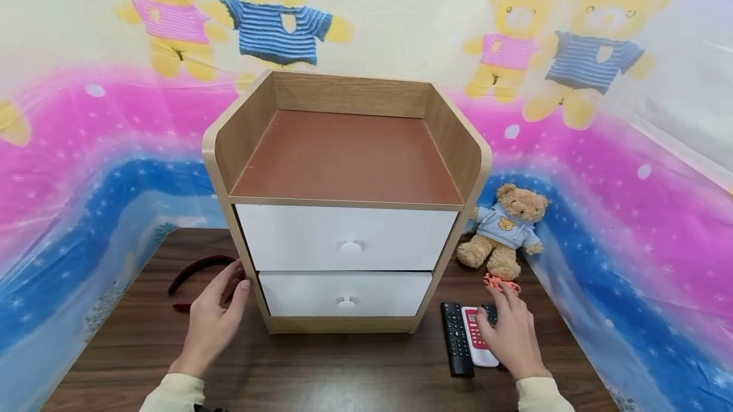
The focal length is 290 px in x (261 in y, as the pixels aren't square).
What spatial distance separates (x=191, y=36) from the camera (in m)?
0.524

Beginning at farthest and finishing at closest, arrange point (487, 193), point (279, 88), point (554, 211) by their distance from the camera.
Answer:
point (487, 193) → point (554, 211) → point (279, 88)

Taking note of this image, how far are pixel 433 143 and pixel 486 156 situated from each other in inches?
7.21

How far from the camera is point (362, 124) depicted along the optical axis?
21.29 inches

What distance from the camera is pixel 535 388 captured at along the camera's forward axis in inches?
15.33

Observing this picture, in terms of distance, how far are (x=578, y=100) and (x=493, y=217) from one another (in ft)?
1.177

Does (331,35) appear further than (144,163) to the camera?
No

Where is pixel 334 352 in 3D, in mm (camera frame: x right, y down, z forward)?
(-73, 321, 573)

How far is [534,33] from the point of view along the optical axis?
0.566 meters

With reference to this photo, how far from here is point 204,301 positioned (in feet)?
1.266

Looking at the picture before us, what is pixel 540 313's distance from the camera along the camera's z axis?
694 millimetres

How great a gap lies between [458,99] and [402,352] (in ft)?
2.008

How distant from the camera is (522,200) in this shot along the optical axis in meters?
0.763

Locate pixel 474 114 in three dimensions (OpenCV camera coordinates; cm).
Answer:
(23.7, -23.9, 65.8)

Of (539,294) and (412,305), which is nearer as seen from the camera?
(412,305)

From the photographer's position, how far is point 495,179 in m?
0.793

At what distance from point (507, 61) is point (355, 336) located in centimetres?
71.9

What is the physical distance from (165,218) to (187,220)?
0.315 feet

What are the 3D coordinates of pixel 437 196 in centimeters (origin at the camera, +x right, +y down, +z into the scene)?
(8.4, -1.6, 36.7)

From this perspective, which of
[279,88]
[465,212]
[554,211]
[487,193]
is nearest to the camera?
[465,212]

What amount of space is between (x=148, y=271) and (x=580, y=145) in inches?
41.45

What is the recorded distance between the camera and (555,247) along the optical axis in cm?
73.8

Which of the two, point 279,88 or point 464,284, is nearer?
point 279,88
